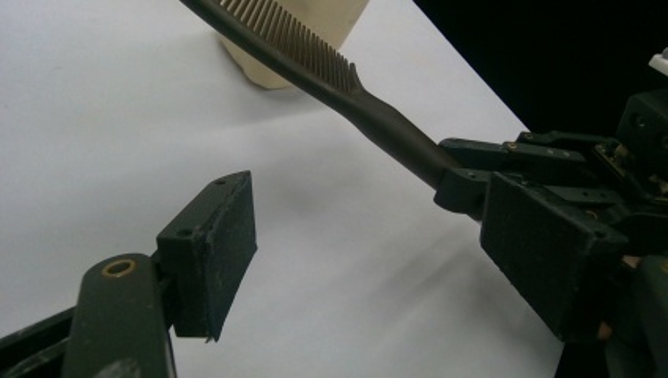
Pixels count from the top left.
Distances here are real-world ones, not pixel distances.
The point at (333, 243) and the point at (79, 172) sit about 155 mm from each other.
The distance from the point at (169, 18) to the point at (221, 271) is 281 mm.
By my estimate, the point at (79, 172) is 183 mm from the camera.
Comparing the point at (271, 139) with the point at (632, 199), the object at greater depth is the point at (271, 139).
The depth of the point at (333, 243) is 240 mm.
The distance from the point at (632, 199) to the point at (254, 339) is 208 mm.
Along the optical axis, the point at (169, 18) is offset behind the point at (221, 271) by 204 mm.
The distance between the camera and the point at (254, 339) comes out to 182 mm.
